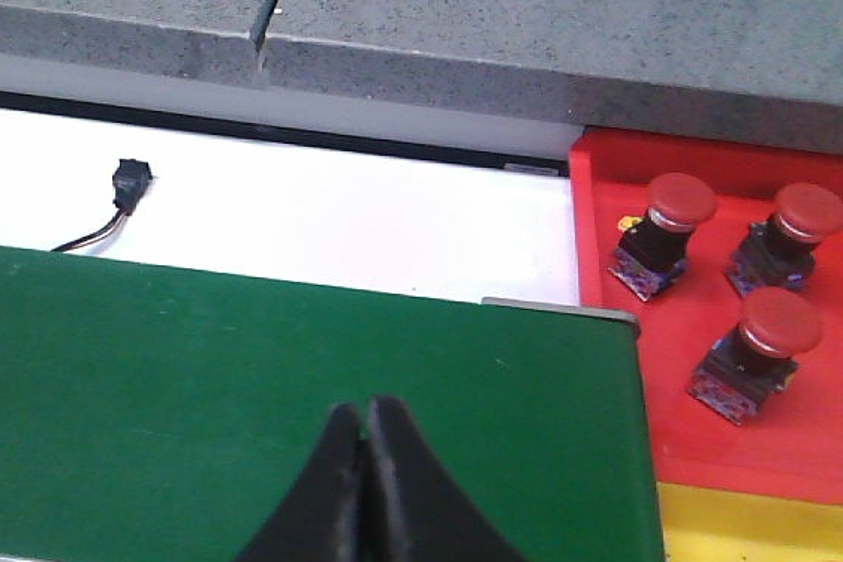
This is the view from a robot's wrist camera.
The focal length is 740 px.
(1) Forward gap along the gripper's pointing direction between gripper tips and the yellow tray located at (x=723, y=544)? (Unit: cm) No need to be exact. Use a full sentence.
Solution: Depth-wise, along the approach, the yellow tray located at (x=723, y=544) lies in front of the fingers by 20 cm.
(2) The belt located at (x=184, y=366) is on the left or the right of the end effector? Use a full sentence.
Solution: To center on the belt located at (x=184, y=366), the arm must translate left.
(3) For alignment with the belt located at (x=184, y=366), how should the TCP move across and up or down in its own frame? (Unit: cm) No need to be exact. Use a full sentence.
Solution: The in-plane displacement from the gripper axis to the belt located at (x=184, y=366) amounts to 8 cm left and 9 cm down.
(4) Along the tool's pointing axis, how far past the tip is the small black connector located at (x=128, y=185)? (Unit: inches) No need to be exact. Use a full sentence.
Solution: To be level with the small black connector located at (x=128, y=185), the gripper must still advance 15 in.
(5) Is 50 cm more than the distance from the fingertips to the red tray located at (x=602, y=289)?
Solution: Yep.
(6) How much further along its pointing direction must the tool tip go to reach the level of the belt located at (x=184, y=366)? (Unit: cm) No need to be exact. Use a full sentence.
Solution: The forward distance from the fingertips along the tool axis to the belt located at (x=184, y=366) is 20 cm.
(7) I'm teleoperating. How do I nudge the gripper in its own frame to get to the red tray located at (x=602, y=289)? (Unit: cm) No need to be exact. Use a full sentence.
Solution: The fingertips will meet the red tray located at (x=602, y=289) after a gripper-frame move of 15 cm right, 11 cm down and 33 cm forward.
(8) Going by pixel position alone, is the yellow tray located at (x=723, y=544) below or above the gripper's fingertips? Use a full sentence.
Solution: In the camera image, the yellow tray located at (x=723, y=544) is below the gripper's fingertips.
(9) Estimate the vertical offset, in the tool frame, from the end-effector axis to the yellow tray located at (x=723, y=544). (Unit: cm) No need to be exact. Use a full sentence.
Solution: For the arm to point straight at the yellow tray located at (x=723, y=544), its up/down shift in the gripper's own frame is 19 cm down.
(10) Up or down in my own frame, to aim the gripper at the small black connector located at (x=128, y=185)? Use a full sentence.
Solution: In the gripper's frame, pointing straight at the small black connector located at (x=128, y=185) requires the gripper to move down.
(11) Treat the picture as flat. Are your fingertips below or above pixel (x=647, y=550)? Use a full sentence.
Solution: In the picture, the fingertips are above pixel (x=647, y=550).
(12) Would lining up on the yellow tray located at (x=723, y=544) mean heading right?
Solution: Yep.
